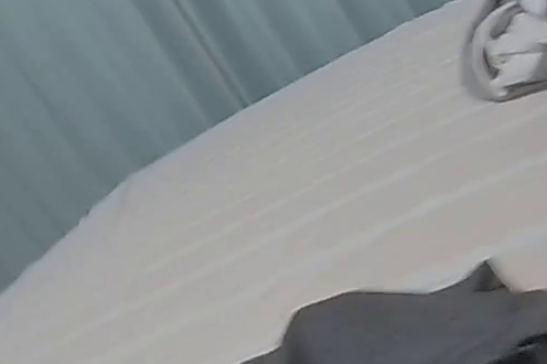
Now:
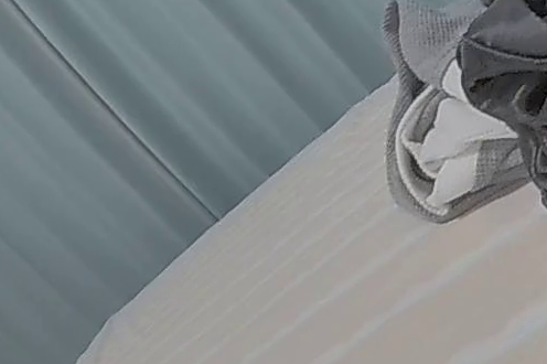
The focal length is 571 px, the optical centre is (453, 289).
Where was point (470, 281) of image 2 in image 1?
[520, 132]
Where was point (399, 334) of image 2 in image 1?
[463, 159]
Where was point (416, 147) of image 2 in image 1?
[491, 43]
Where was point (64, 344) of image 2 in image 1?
[69, 199]
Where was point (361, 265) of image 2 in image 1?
[425, 124]
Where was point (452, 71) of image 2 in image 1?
out of view
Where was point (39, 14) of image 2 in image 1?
out of view
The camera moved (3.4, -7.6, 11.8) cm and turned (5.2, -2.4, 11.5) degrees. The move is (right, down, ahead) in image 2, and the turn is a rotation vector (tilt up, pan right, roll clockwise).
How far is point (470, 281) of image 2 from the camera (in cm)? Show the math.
Match in image 1: (520, 132)
Lens distortion: small
Corrected for the turn = (520, 132) rotated by (-5.2, 2.4, -11.5) degrees = (515, 173)
Disparity in y = 173 - 281 = -108 px
Pixels from centre = 173 - 289 = -116 px
Depth = (focal length * move down - pixels from centre * move ahead) / disparity = (571 * (-7.6) - (-116) * 11.8) / (-108) = (-4339.6 - (-1368.8)) / (-108) = -2970.8 / (-108) = 27.5 cm
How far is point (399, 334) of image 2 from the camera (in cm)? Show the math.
Match in image 1: (463, 159)
Lens distortion: small
Corrected for the turn = (463, 159) rotated by (-5.2, 2.4, -11.5) degrees = (466, 210)
Disparity in y = 210 - 334 = -124 px
Pixels from centre = 210 - 289 = -79 px
Depth = (focal length * move down - pixels from centre * move ahead) / disparity = (571 * (-7.6) - (-79) * 11.8) / (-124) = (-4339.6 - (-932.2)) / (-124) = -3407.4 / (-124) = 27.5 cm
